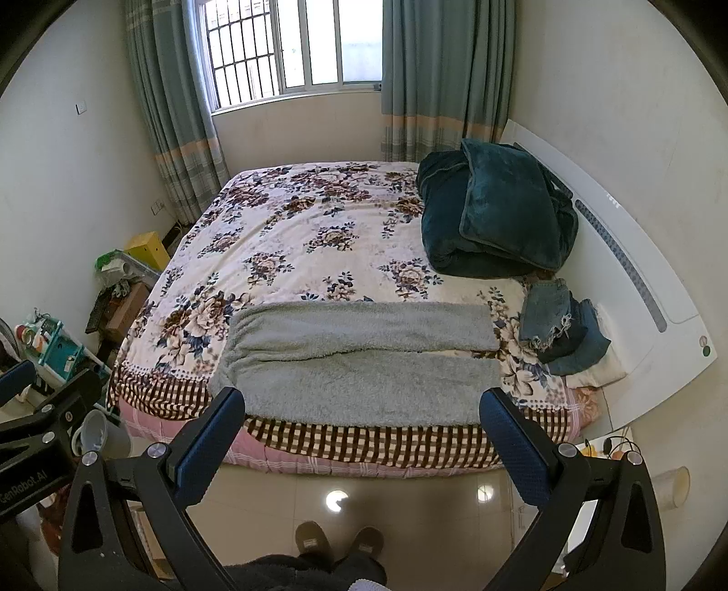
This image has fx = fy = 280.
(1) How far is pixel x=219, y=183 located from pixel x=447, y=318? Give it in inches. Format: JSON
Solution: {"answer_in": 92.7}
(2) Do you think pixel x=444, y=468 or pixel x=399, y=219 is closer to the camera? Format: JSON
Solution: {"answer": "pixel x=444, y=468"}
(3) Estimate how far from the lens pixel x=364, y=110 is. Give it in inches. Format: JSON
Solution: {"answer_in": 70.7}
